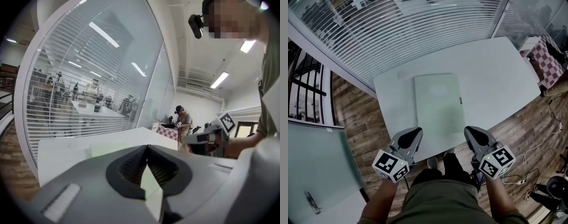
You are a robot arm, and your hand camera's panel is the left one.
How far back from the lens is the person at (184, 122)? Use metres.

It's roughly 1.731 metres from the lens.

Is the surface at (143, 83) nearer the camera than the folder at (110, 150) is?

No

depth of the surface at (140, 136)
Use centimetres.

It's about 73.9 centimetres away.

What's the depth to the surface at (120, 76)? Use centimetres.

About 56.1 centimetres from the camera.

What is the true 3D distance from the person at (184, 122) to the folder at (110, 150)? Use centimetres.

The distance is about 193.7 centimetres.

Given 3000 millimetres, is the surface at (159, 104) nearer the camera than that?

Yes

